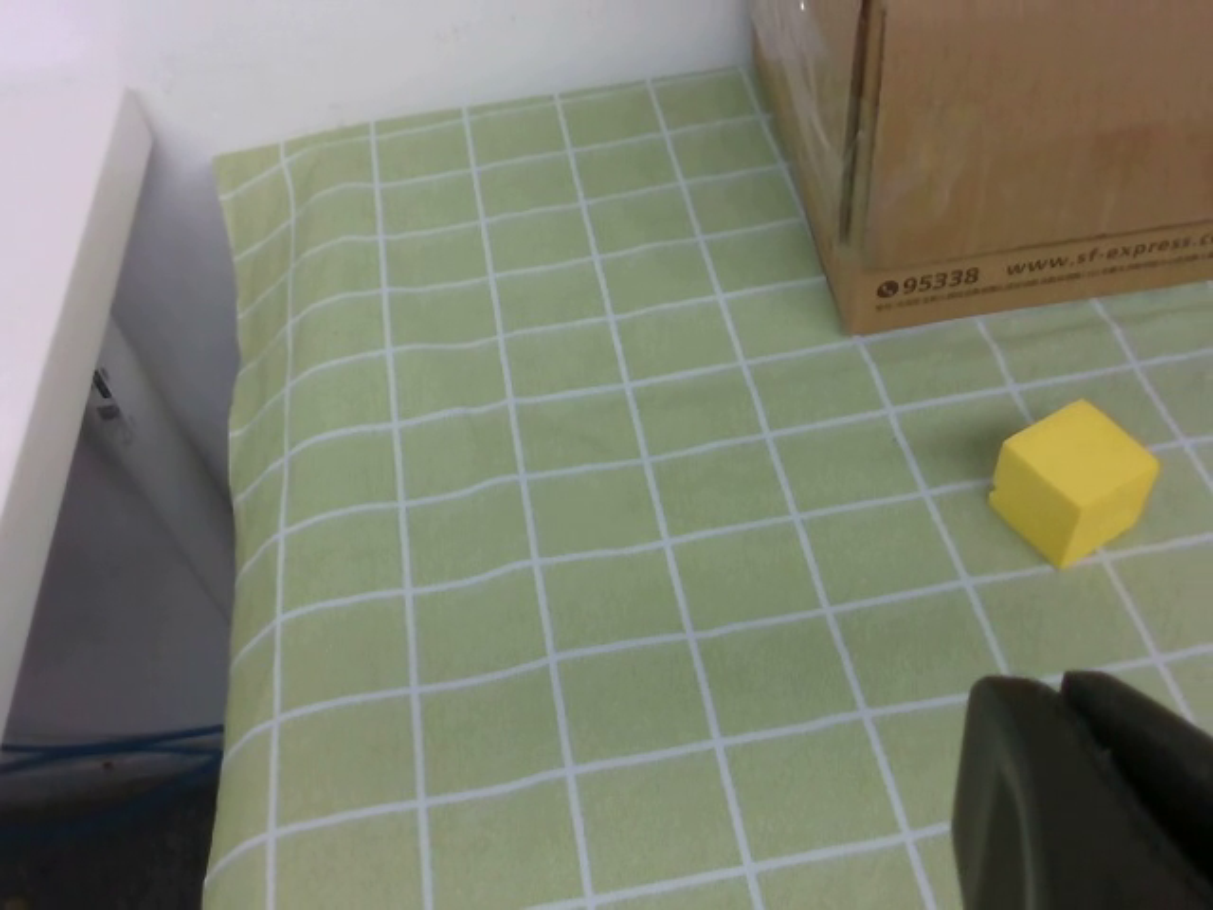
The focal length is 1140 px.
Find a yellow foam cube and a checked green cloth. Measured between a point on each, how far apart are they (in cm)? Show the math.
Yellow foam cube: pixel (1075, 480), depth: about 37.9 cm
Checked green cloth: pixel (571, 571), depth: about 42.0 cm
Difference across the image: about 17.0 cm
Depth difference = 42.0 - 37.9 = 4.1 cm
Distance = sqrt(difference across the image^2 + depth difference^2) = sqrt(17.0^2 + 4.1^2) = 17.5 cm
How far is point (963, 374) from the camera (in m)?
0.462
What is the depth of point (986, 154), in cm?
40.5
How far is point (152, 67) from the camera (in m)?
0.603
